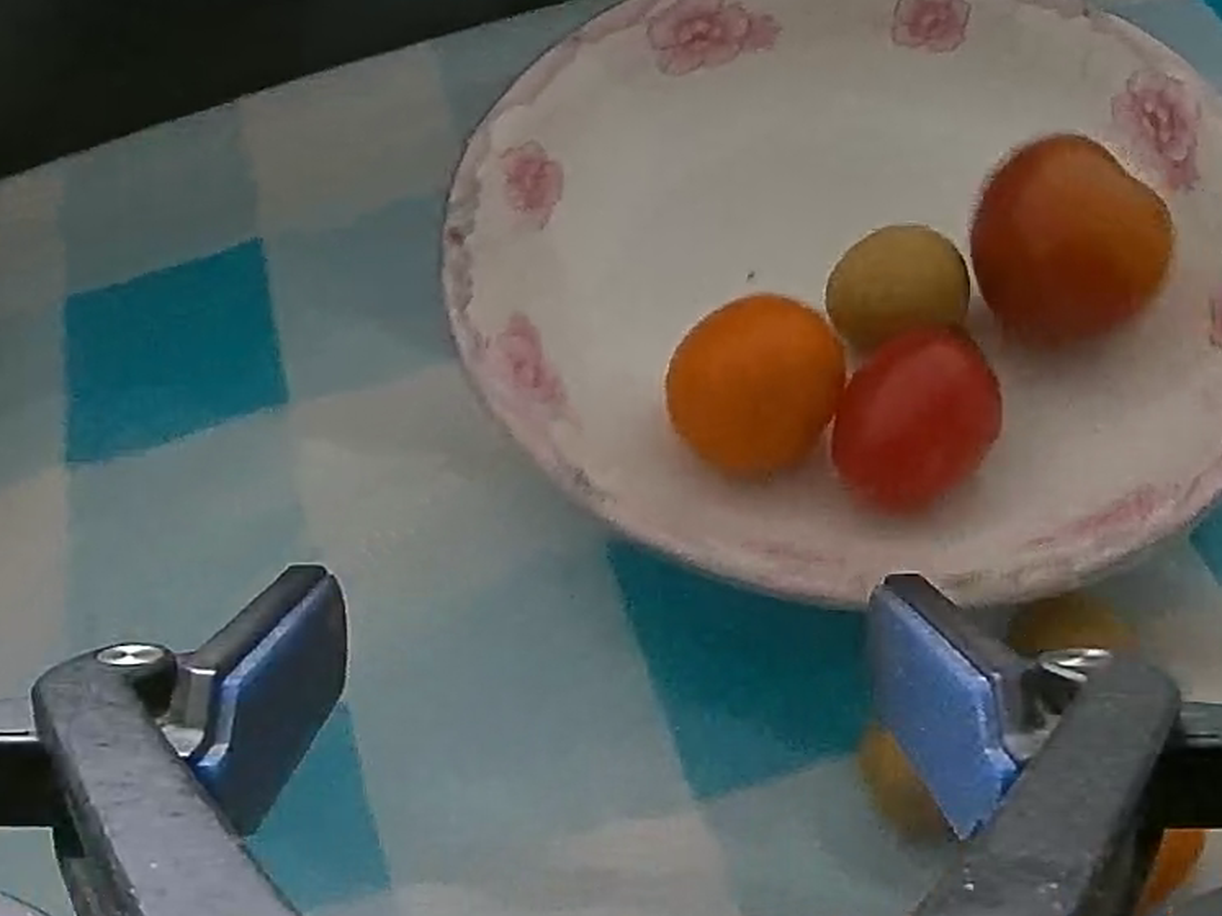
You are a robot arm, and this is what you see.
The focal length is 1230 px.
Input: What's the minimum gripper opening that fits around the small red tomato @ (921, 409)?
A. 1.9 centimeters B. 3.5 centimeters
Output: B.
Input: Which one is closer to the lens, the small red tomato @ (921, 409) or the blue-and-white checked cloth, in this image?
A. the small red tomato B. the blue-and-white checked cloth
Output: A.
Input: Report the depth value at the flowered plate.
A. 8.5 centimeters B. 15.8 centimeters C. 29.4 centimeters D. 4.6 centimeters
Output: C.
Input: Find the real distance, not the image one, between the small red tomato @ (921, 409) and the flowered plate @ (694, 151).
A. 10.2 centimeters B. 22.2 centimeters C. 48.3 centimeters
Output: A.
